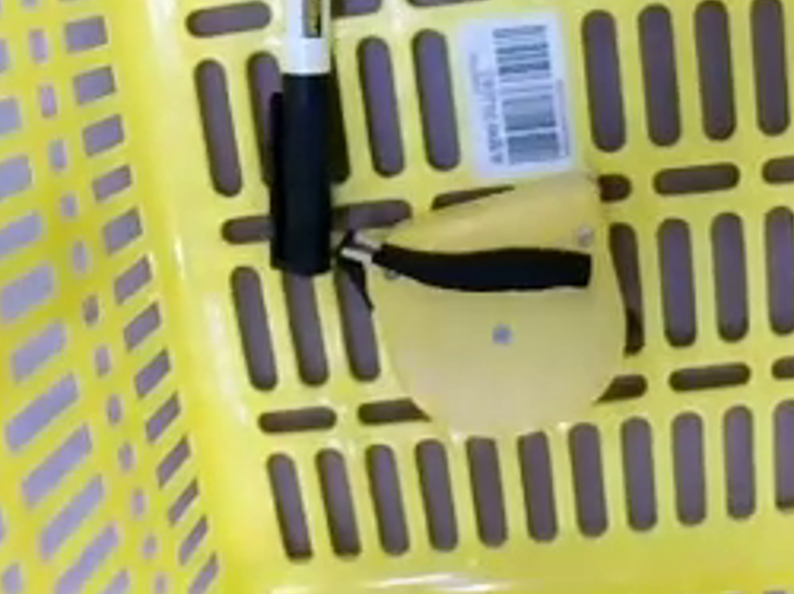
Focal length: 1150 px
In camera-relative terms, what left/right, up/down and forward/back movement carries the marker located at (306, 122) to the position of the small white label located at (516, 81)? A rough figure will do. right: 0.05 meters; up: 0.01 meters; forward: 0.01 meters
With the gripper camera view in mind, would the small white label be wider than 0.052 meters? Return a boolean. false
